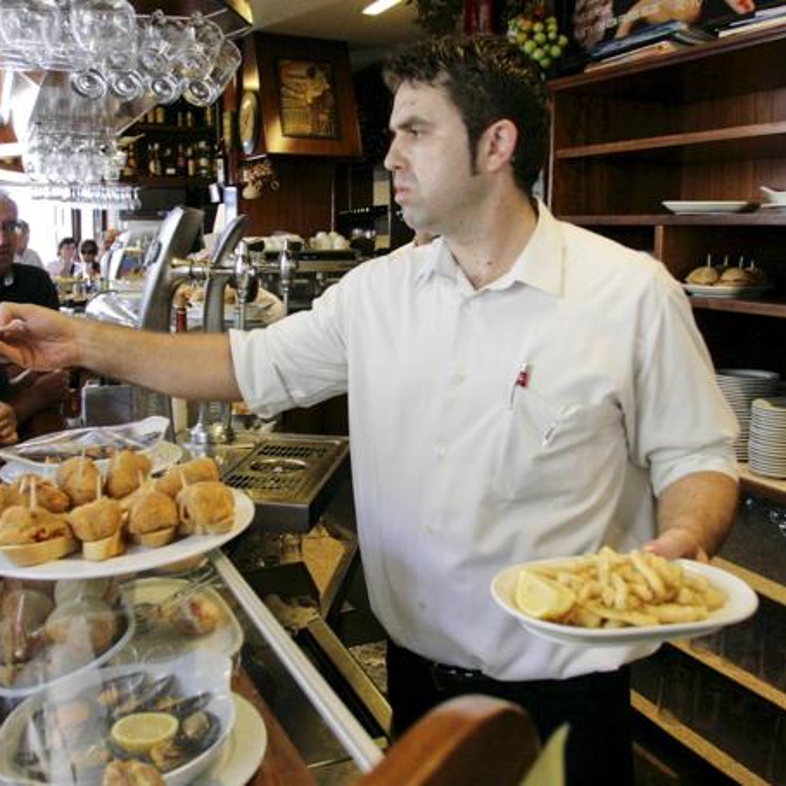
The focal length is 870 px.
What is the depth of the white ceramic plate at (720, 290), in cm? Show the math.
Edges: (683, 288), (767, 290)
True span: about 26.0 cm
Span in pixels = sqrt((767 - 683)^2 + (290 - 288)^2) = 84 px
Depth = focal length * true span / span in pixels = 870 * 26.0 / 84 = 269.3 cm
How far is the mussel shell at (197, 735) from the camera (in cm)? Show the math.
Edges: (178, 733), (220, 733)
True span: about 4.3 cm
Span in pixels = 220 - 178 = 42 px
Depth = focal length * true span / span in pixels = 870 * 4.3 / 42 = 89.1 cm
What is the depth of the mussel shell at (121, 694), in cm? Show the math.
Edges: (100, 693), (149, 681)
True span: about 5.3 cm
Span in pixels = sqrt((149 - 100)^2 + (693 - 681)^2) = 50 px
Depth = focal length * true span / span in pixels = 870 * 5.3 / 50 = 92.2 cm
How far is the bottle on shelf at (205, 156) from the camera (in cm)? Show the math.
Edges: (203, 140), (205, 177)
True span: about 34.0 cm
Span in pixels = sqrt((205 - 203)^2 + (177 - 140)^2) = 37 px
Depth = focal length * true span / span in pixels = 870 * 34.0 / 37 = 799.5 cm
